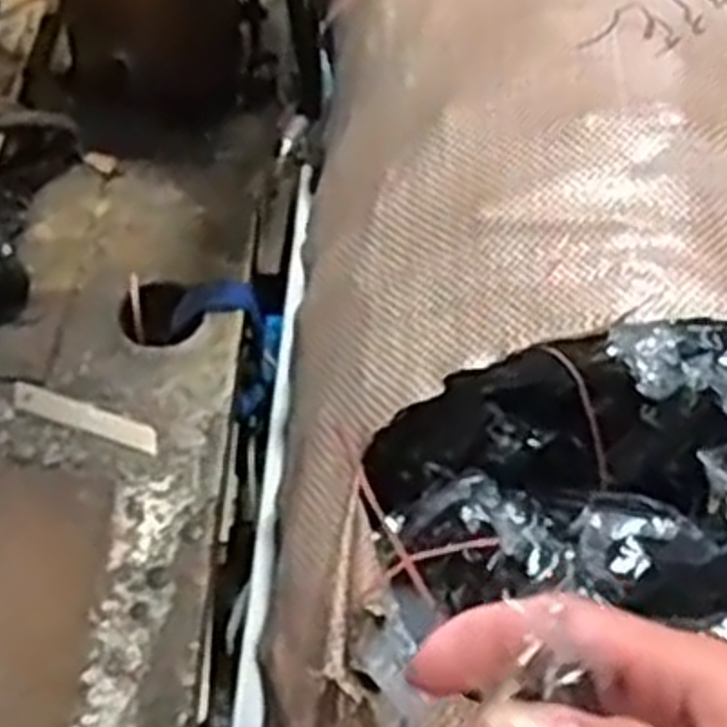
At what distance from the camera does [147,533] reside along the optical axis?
694 mm

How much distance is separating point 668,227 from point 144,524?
0.345 metres

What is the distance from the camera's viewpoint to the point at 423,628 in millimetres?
554

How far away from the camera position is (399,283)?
2.117ft

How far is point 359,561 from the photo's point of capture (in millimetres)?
566

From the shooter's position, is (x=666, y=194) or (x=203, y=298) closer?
(x=666, y=194)

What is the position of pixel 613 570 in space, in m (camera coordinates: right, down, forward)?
(0.115, 0.095, 0.535)

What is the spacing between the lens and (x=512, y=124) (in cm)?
66.5

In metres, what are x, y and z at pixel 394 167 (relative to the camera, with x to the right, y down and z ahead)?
(0.018, -0.115, 0.690)

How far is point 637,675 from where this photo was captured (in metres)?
0.305

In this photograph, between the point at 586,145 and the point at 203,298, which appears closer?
the point at 586,145

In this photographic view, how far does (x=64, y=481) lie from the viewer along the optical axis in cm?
71.2

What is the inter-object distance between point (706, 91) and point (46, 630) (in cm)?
47.8

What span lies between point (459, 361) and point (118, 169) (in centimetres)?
36.8

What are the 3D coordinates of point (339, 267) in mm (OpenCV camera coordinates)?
(-13, -55, 673)

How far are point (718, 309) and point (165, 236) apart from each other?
40.0 centimetres

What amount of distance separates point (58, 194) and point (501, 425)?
1.286 feet

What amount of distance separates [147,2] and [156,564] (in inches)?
15.64

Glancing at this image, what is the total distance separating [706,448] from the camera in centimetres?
58.8

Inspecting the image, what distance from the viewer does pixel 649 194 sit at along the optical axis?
0.624m

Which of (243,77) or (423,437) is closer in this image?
(423,437)

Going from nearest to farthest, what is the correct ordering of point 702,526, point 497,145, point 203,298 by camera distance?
point 702,526, point 497,145, point 203,298

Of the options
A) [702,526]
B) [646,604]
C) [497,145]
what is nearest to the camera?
[646,604]
